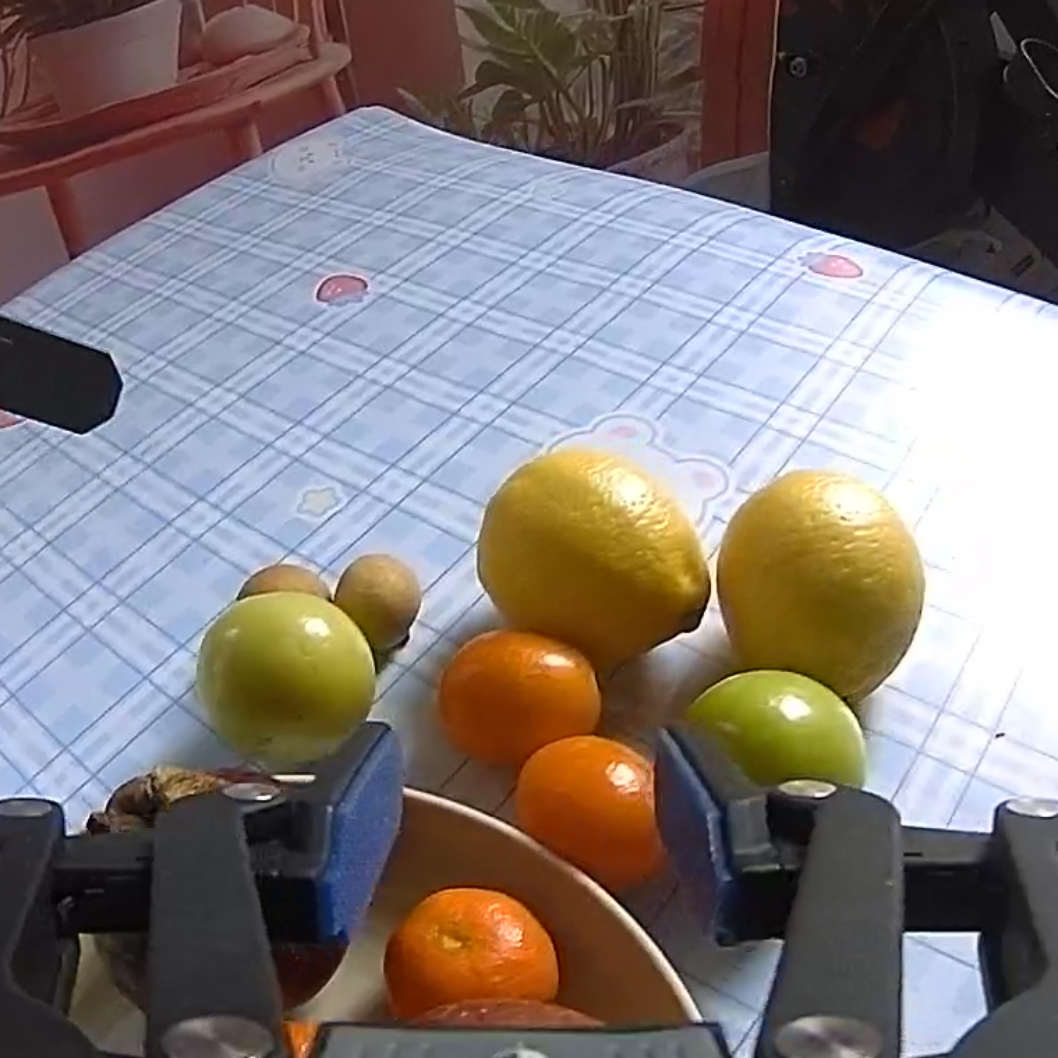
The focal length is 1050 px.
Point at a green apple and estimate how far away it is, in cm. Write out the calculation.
Position in the image: (285, 665)
Edge pixels: (223, 737), (345, 615)
Span in pixels = sqrt((345 - 223)^2 + (737 - 615)^2) = 173 px
Physical span: about 4.5 cm
Distance = focal length * physical span / span in pixels = 1050 * 4.5 / 173 = 27.3 cm
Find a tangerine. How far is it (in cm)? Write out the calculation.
Position in the image: (516, 690)
Edge pixels: (443, 725), (586, 659)
Span in pixels = sqrt((586 - 443)^2 + (725 - 659)^2) = 157 px
Physical span: about 3.8 cm
Distance = focal length * physical span / span in pixels = 1050 * 3.8 / 157 = 25.4 cm
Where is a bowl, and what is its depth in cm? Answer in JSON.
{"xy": [616, 973], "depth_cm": 17.8}
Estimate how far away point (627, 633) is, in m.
0.261
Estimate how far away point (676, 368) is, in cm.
38.7
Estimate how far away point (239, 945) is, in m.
0.068
